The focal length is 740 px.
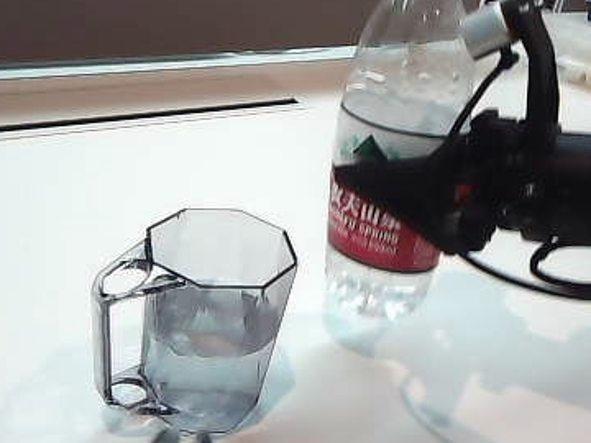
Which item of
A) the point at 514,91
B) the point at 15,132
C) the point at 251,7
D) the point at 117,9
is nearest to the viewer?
the point at 15,132

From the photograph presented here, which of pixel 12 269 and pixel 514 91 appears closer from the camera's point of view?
pixel 12 269

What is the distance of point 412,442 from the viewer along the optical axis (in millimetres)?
439

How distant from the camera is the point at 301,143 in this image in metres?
0.79

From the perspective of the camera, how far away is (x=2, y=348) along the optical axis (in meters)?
0.45

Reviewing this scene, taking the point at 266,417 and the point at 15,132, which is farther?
the point at 15,132

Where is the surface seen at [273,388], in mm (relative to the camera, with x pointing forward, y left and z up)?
(459, 14, -100)

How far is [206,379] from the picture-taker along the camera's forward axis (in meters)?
0.40

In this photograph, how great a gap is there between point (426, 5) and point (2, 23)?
557 mm

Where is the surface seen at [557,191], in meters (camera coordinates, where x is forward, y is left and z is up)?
(0.391, -0.134, 0.016)

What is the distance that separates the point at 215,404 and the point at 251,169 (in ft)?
1.11

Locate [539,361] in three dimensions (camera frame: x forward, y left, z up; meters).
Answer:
(0.523, -0.164, -0.094)

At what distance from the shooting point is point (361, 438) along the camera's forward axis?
0.44 m

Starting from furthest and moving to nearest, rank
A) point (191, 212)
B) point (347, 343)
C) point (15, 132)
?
point (15, 132) → point (347, 343) → point (191, 212)

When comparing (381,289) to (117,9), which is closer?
(381,289)

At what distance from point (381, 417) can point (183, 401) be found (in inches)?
4.77

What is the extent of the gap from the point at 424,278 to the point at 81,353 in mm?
217

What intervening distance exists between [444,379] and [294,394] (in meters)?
0.10

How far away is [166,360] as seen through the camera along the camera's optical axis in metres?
0.39

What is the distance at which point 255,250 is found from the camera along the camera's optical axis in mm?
416

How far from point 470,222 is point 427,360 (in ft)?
0.45

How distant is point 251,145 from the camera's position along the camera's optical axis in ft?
2.51

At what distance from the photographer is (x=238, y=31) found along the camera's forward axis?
0.96 meters
